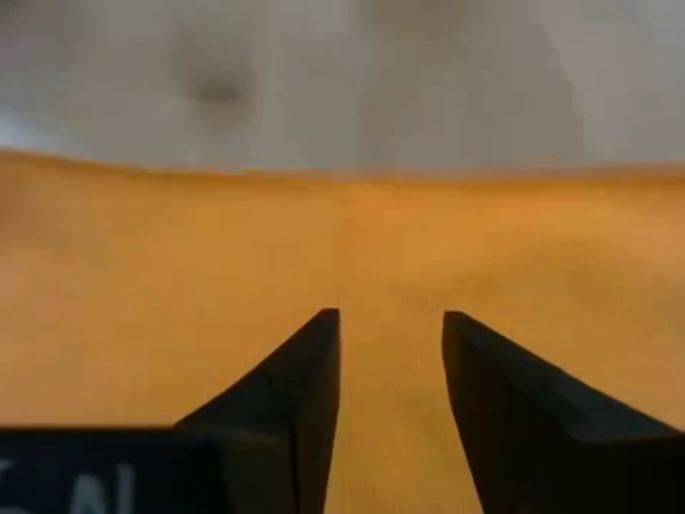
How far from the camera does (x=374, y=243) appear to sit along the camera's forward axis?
0.17 meters

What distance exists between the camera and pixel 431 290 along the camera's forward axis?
0.535 feet

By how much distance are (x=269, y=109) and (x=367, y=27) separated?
0.07m

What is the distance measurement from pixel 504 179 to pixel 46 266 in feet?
0.60

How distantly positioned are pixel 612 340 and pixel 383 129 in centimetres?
12.2

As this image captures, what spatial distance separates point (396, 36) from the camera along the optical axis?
23.1 centimetres

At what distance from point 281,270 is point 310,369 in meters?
0.10

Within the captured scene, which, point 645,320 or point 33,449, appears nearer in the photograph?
point 33,449

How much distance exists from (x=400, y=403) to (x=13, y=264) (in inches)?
6.13

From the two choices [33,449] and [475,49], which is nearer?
[33,449]

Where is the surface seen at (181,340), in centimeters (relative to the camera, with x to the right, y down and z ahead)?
(-5.5, 2.9, 16.0)

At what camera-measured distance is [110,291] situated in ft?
0.56

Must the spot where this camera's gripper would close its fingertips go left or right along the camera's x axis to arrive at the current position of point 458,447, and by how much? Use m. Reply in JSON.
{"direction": "right", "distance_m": 0.022}

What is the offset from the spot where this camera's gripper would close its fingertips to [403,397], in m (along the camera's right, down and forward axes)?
(0.006, 0.026, 0.037)

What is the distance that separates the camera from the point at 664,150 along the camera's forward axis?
0.19 m

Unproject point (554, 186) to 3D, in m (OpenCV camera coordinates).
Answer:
(0.085, -0.028, 0.182)

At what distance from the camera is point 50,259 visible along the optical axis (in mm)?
180

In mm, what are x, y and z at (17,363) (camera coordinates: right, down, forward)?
(-112, 37, 161)

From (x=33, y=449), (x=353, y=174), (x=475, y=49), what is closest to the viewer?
(x=33, y=449)

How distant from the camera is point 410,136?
199 mm

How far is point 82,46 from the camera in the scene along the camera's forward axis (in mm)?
241

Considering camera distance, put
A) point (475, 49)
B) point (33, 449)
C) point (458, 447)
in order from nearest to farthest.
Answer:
point (33, 449) → point (458, 447) → point (475, 49)

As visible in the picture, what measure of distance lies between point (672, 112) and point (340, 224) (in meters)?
0.15

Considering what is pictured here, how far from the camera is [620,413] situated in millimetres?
60

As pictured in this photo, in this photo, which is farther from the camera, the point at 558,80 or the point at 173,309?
the point at 558,80

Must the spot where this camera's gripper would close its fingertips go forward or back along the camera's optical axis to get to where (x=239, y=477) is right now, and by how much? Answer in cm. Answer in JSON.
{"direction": "back", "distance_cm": 7.1}

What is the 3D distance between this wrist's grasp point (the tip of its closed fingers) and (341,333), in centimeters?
5.1
